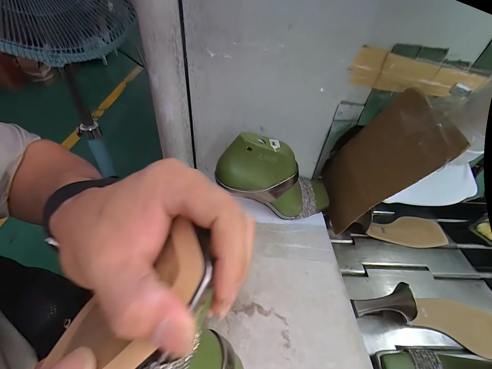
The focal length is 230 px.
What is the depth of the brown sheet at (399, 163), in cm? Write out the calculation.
Opposite edges: (327, 215), (459, 130)
Real size ≈ 26.1 cm
Size in the image = √((459 - 327)² + (215 - 130)²) = 157 px
Depth = focal length · real size / size in the image = 230 · 26.1 / 157 = 38.2 cm
